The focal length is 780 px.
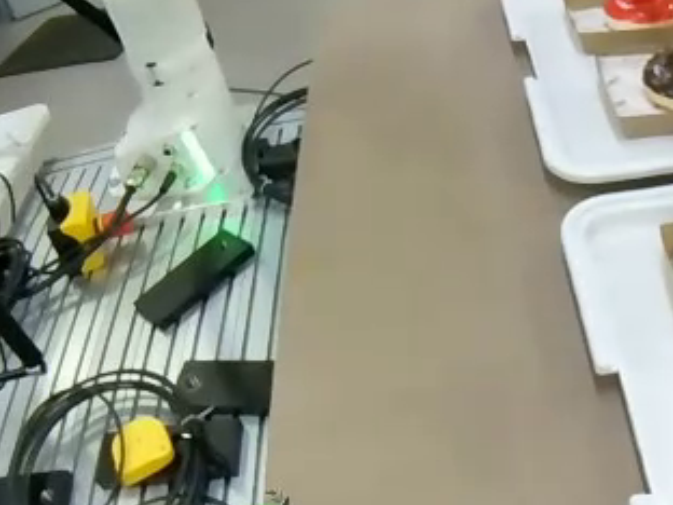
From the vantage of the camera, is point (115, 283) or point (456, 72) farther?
point (115, 283)

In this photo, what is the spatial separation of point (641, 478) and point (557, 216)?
0.27 metres

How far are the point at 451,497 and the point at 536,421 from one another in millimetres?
79

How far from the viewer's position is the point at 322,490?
1.695 ft

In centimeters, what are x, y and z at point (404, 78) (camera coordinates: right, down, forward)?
(7.4, -20.0, 88.4)

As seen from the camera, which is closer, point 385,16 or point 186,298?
point 186,298

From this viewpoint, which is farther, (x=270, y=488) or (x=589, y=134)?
(x=589, y=134)

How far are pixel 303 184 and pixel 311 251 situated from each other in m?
0.10

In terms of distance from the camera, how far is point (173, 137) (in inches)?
39.86

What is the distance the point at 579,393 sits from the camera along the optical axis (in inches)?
20.42

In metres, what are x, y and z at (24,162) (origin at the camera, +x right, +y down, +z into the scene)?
(-0.496, -0.144, 1.170)

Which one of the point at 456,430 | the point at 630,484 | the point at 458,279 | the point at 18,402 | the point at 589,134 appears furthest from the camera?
the point at 18,402

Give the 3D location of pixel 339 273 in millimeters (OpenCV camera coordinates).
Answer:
(2, 17, 670)

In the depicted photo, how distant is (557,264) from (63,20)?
4090 millimetres

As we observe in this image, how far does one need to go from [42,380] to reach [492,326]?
22.04 inches

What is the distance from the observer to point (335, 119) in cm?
85.6

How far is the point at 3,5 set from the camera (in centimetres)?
433.9

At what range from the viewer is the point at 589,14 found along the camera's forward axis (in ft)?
2.94

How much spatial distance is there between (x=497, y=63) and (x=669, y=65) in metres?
0.20

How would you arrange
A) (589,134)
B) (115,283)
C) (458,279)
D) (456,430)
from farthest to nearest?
(115,283) → (589,134) → (458,279) → (456,430)

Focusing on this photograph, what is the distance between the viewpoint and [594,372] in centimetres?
52.8

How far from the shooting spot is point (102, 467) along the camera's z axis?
750 mm

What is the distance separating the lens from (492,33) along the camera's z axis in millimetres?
920
